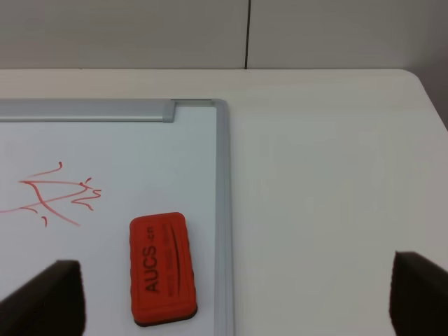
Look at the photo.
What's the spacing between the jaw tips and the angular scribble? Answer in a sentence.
The Euclidean distance from the gripper fingertips to the angular scribble is 39.0 cm.
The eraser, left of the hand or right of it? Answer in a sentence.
The lateral correction needed for the eraser is to the left.
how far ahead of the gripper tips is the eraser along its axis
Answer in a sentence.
Along the gripper's pointing direction, the eraser lies ahead of the fingertips by 21.9 cm.
